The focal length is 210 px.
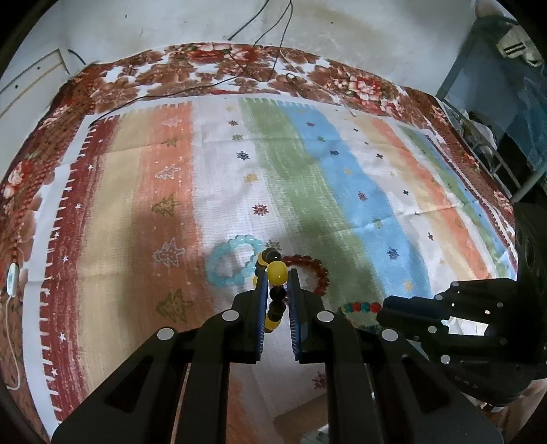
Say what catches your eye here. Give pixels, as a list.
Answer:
- yellow-and-dark beaded bracelet [276, 273]

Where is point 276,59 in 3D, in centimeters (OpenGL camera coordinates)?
(-0.2, 65.8, -63.8)

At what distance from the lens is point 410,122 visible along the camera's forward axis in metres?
0.76

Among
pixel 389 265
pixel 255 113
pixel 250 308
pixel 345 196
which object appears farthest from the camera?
pixel 255 113

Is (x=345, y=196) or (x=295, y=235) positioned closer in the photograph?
(x=295, y=235)

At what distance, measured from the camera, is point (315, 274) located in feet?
0.85

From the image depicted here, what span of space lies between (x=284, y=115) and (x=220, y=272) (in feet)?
1.33

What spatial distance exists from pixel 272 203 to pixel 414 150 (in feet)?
1.95

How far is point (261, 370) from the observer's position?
0.18m

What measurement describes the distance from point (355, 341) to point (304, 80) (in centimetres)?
81.6

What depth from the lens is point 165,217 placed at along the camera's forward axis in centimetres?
25.0

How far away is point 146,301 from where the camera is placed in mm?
189

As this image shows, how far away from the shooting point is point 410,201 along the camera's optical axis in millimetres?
395

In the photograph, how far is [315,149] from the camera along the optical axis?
1.337 ft

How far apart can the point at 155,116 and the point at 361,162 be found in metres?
0.47

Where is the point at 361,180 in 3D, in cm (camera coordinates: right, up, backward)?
(16.7, 9.1, -38.7)

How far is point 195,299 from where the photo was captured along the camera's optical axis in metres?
0.21

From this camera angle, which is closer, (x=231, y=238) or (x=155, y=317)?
(x=155, y=317)
